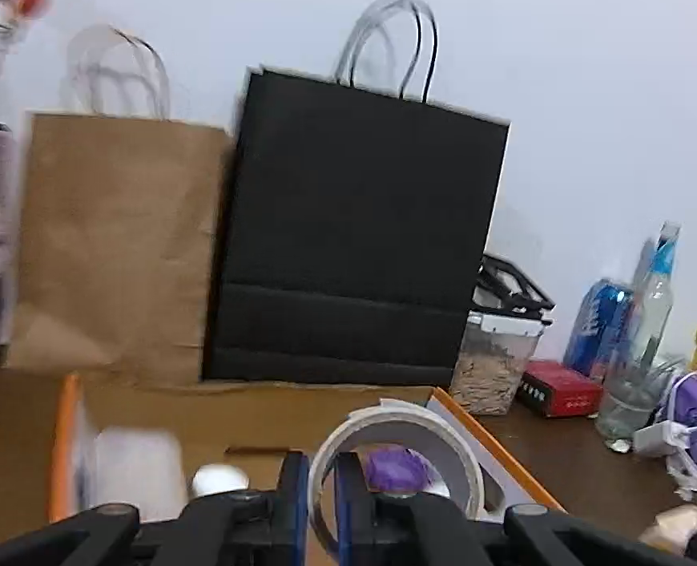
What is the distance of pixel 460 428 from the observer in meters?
0.502

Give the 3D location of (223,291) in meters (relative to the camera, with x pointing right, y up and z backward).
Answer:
(-0.115, -0.007, -0.541)

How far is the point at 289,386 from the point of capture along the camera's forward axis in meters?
0.494

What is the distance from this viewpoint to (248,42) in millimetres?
575

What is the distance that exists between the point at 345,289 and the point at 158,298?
0.592ft

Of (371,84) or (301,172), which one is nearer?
(301,172)

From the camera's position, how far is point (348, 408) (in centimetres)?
51.8

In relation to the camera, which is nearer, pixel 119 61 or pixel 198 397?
pixel 198 397

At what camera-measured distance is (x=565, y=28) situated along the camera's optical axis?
65.2 centimetres

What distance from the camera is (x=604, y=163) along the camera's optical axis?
0.723 m

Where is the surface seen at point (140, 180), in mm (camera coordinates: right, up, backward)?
(-195, 98, -537)

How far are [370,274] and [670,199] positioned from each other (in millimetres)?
499

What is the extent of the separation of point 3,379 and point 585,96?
73.5cm

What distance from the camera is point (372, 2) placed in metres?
0.592

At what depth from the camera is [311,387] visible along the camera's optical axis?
500mm

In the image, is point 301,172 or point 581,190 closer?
point 301,172

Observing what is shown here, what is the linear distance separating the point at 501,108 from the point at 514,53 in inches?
2.74

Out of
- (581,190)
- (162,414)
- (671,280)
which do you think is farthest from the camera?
(671,280)

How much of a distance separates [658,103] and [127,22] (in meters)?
0.668

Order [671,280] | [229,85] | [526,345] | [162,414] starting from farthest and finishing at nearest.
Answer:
[671,280]
[526,345]
[229,85]
[162,414]

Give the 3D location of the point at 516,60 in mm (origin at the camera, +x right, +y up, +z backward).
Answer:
(198, 262, -651)

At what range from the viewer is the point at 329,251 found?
0.555 metres

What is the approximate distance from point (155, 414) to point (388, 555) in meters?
0.405
